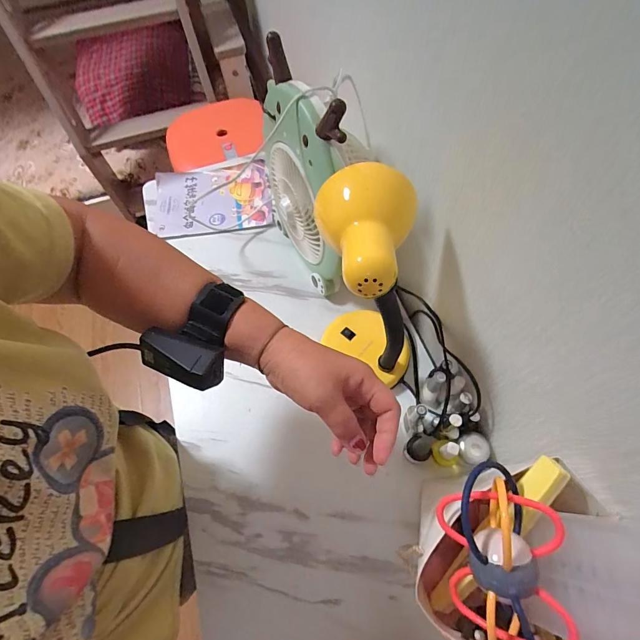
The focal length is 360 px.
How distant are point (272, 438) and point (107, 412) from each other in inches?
11.05

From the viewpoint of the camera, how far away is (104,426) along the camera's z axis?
276mm

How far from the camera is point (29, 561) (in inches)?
8.12

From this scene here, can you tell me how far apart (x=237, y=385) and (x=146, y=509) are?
0.753ft

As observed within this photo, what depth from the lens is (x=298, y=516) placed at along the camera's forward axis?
18.57 inches

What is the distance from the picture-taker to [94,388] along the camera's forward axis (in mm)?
274

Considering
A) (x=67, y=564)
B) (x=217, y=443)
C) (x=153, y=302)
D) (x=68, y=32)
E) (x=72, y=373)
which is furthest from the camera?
(x=68, y=32)

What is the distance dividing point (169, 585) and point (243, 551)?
3.56 inches

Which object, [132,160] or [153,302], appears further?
[132,160]

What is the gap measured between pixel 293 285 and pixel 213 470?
1.067 ft

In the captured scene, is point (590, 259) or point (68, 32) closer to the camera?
point (590, 259)

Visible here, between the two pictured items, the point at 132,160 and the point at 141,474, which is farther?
the point at 132,160

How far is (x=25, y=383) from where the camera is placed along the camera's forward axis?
0.225m

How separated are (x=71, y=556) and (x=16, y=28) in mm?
1316

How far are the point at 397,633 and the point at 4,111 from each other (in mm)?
2230

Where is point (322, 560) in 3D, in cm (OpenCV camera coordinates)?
(0.3, 30.1, 44.7)

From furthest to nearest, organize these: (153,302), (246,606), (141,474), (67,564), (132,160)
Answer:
(132,160) > (246,606) > (141,474) > (153,302) > (67,564)

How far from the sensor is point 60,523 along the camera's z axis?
229mm

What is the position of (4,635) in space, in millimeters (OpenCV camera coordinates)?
(-151, 151, 171)

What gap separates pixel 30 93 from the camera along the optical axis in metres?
1.486

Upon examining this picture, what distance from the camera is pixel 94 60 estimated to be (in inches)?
50.07

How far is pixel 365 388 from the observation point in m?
0.291

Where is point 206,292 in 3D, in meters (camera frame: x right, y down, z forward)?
(-0.099, -0.024, 0.309)
